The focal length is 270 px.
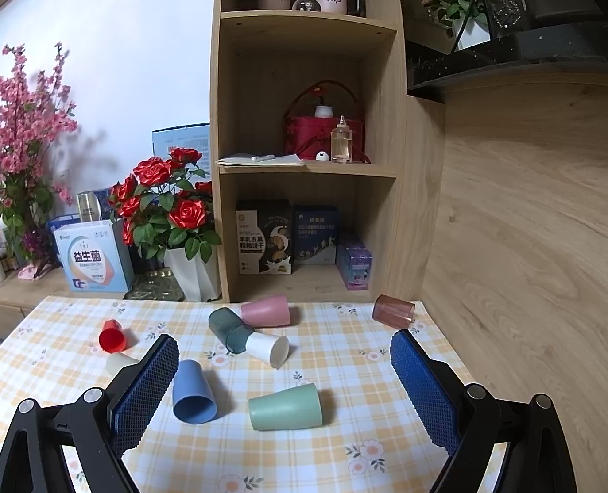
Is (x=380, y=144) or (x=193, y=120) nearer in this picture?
(x=380, y=144)

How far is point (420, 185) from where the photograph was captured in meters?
0.627

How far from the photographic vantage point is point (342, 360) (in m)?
0.521

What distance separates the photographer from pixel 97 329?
53.0 centimetres

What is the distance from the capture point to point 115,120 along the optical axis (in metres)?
0.796

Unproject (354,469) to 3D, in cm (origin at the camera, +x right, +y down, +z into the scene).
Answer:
(8.2, 31.9, 29.3)

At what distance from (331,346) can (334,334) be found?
0.129 feet

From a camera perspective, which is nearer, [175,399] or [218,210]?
[175,399]

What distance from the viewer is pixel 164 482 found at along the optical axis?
238 millimetres

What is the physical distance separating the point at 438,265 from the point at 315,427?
1.621 feet

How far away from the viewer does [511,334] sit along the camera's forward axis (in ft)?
1.210

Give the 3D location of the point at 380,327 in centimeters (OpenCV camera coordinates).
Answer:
(18.9, 19.4, 62.8)

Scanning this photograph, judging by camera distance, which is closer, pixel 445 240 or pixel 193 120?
pixel 445 240

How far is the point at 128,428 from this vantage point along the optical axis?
0.057 metres

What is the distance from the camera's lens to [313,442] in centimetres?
34.1

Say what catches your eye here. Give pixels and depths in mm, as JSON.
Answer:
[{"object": "green cup", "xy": [285, 407], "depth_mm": 348}, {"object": "pink cup", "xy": [265, 311], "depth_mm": 589}, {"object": "dark translucent cup", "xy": [230, 330], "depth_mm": 518}, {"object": "white cup", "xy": [268, 348], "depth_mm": 472}, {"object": "blue cup", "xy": [192, 391], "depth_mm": 344}, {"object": "yellow checked tablecloth", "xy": [296, 469], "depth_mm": 295}]

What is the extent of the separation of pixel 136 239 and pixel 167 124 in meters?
0.546

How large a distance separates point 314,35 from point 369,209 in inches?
21.25
